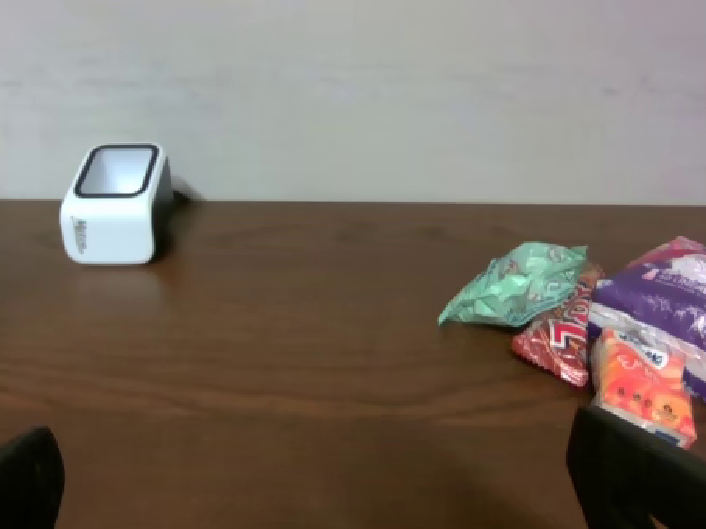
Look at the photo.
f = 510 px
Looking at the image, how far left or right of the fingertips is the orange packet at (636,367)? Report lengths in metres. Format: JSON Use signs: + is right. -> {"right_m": 0.201}
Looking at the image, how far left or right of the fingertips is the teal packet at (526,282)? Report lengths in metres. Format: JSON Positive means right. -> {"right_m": 0.164}
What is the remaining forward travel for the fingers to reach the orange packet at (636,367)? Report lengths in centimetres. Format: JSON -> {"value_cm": 18.2}
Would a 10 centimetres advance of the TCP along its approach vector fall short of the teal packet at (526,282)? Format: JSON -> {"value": true}
